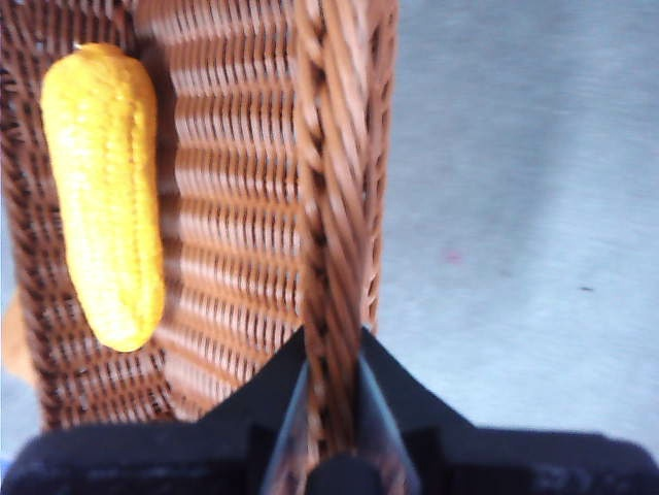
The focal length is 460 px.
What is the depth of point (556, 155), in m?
0.311
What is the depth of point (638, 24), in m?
0.296
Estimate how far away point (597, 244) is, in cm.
31.2
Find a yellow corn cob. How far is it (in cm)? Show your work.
Position in the image: (97, 95)
Endpoints: (91, 45), (129, 350)
Size in pixels = √((129 - 91)² + (350 - 45)²) = 307 px
Real size ≈ 13.6 cm
Depth = focal length × real size / size in pixels = 460 × 13.6 / 307 = 20.4 cm
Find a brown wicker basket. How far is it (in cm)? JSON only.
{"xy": [273, 88], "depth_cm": 17.5}
